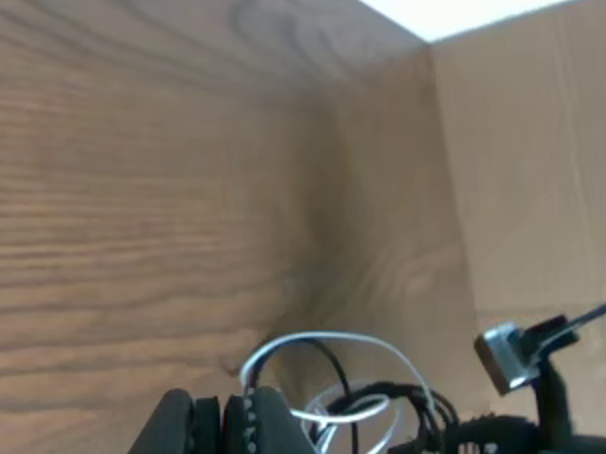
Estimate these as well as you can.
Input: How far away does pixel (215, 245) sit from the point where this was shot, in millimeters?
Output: 449mm
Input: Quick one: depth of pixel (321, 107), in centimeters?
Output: 63.8cm
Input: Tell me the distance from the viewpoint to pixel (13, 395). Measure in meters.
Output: 0.291m
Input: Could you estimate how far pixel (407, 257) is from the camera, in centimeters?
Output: 78.7cm
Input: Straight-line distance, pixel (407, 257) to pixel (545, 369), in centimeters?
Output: 35.4cm
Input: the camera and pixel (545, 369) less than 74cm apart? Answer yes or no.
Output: yes
